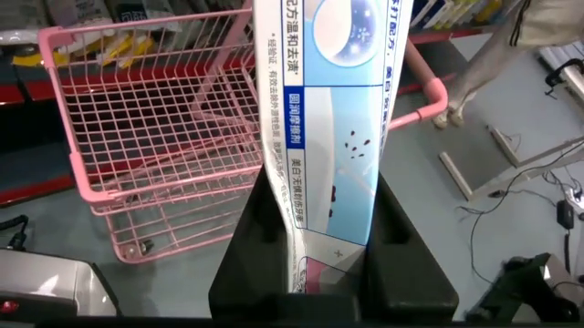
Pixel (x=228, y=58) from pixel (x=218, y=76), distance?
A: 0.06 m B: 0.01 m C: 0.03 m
A
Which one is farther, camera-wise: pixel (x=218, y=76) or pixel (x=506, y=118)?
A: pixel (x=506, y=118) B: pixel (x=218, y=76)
A
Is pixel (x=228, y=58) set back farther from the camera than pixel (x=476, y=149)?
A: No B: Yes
A
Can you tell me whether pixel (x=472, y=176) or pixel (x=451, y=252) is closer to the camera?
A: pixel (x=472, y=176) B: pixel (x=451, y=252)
B
